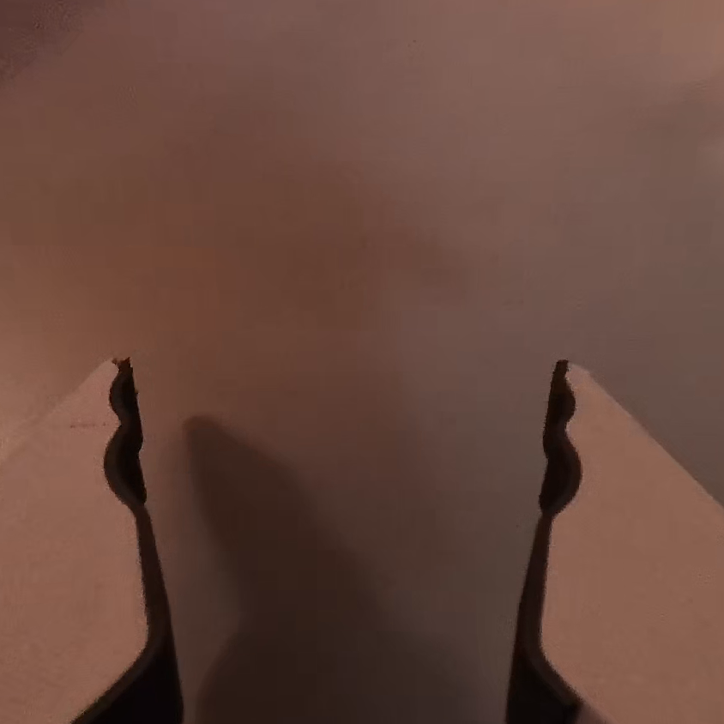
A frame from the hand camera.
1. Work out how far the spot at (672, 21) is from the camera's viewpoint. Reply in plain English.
It's 21.7 cm away.
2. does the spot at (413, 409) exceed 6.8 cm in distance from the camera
yes
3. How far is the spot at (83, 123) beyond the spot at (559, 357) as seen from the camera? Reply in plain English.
2.7 cm behind.
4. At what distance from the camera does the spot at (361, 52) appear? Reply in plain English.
It's roughly 21.1 cm from the lens.
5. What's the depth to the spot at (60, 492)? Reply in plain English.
Looks like 9.3 cm.
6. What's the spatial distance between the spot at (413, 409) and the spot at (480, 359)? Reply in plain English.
~2.1 cm
